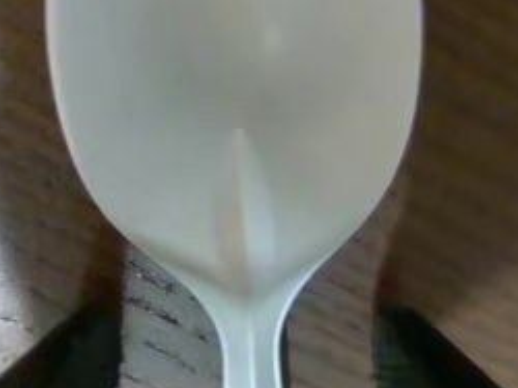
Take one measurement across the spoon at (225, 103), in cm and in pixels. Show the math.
Actual size ≈ 3.8 cm
Edge pixels: (56, 103), (413, 103)
Size in the image = 413 − 56 = 357 px
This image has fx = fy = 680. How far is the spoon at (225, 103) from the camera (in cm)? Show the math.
Distance from the camera = focal length × actual size / size in the image = 680 × 3.8 / 357 = 7.2 cm
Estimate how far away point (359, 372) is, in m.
0.100
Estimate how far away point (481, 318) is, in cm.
9.7
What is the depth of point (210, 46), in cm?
7.0
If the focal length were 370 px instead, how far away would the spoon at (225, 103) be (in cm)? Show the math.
Distance from the camera = focal length × actual size / size in the image = 370 × 3.8 / 357 = 3.9 cm
